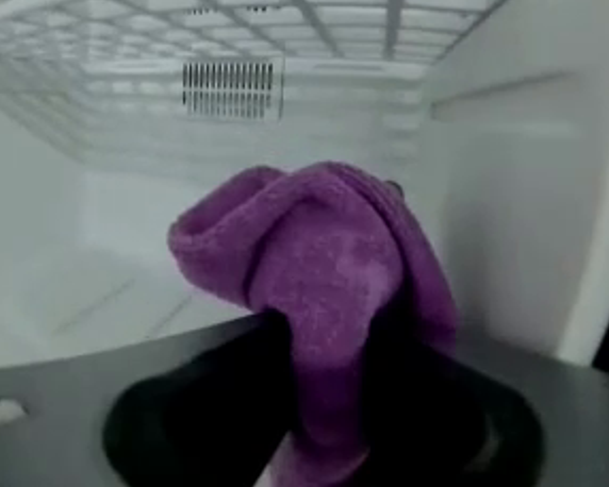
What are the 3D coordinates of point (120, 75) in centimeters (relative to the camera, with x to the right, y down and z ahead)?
(-18.8, -15.7, 26.7)

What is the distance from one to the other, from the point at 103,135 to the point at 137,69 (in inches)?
3.17

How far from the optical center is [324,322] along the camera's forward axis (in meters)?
0.095

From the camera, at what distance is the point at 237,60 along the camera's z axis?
23.8 cm

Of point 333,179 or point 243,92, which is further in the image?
point 243,92

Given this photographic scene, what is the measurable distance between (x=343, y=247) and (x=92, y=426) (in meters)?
0.072

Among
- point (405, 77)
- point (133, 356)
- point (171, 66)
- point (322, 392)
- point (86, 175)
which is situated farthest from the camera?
point (86, 175)

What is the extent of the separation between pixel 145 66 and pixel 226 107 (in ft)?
0.319

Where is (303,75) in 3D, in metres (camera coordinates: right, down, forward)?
(-0.002, -0.133, 0.231)

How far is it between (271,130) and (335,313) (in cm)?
20.0

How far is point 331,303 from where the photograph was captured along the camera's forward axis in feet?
0.308

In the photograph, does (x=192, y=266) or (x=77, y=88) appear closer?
(x=192, y=266)

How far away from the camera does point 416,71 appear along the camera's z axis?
0.207 meters

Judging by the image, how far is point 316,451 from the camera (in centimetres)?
10.8

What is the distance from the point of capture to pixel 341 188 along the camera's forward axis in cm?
9.3

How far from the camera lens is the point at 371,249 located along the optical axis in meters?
0.092

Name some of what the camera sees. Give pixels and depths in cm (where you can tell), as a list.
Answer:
- shelf [235, 28]
- cloth [322, 324]: 9.5 cm

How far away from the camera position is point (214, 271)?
0.339 feet
